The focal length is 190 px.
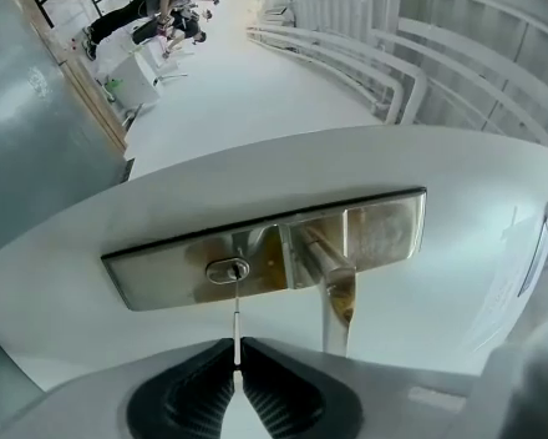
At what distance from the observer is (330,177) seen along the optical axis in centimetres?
14.6

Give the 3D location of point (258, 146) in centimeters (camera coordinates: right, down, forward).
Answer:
(-1.0, -5.1, 13.0)

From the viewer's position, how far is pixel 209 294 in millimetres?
148

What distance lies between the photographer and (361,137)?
0.142 metres

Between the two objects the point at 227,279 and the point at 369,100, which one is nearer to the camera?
the point at 227,279

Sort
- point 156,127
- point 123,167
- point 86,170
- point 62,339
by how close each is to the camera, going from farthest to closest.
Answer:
point 156,127 > point 123,167 > point 86,170 > point 62,339

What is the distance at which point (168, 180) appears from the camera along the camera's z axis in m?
0.124

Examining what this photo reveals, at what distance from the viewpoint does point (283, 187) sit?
14.1 centimetres

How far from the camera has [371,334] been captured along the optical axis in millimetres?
213

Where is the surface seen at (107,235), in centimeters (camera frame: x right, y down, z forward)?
(-14.4, 0.9, 12.4)

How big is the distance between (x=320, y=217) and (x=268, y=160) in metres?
0.056

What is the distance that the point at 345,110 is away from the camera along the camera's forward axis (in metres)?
1.838

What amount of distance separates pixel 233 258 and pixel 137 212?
87 mm

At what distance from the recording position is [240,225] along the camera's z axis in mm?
141

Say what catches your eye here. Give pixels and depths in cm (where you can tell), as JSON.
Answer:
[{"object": "lever handle", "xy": [333, 276], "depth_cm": 11.2}, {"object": "thin key", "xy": [237, 317]}, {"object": "oval keyhole", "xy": [227, 270], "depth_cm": 14.3}, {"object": "steel lock plate", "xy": [265, 258], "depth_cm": 14.7}]

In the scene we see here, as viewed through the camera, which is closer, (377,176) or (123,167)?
(377,176)

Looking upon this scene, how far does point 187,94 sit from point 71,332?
2.734 metres

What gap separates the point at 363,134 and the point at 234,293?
0.166 meters
